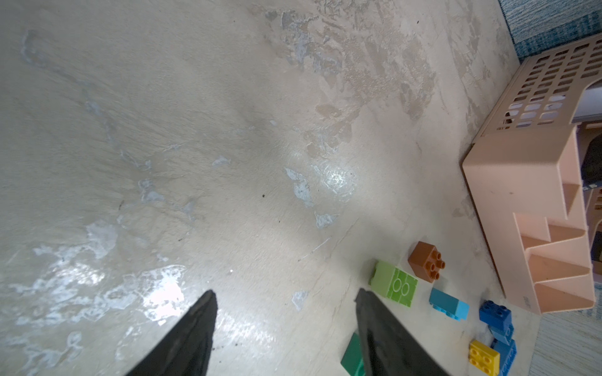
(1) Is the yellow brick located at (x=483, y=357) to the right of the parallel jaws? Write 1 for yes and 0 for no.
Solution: 1
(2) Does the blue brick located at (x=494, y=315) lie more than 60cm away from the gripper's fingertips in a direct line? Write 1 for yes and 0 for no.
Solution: 0
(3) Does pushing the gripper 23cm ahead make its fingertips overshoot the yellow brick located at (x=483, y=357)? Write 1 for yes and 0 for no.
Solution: 1
